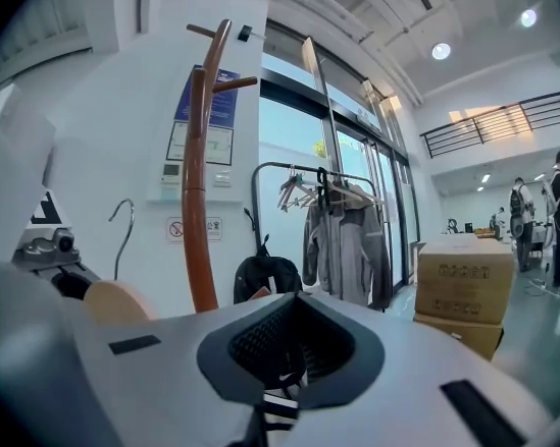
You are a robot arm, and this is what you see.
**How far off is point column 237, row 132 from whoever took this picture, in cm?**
71.5 centimeters

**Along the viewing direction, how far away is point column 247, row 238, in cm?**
72.9 centimeters

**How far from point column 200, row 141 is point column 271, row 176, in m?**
0.859 meters

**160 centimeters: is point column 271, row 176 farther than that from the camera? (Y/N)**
N

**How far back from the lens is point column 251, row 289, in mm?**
581 millimeters

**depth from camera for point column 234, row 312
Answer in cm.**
8.8 centimeters

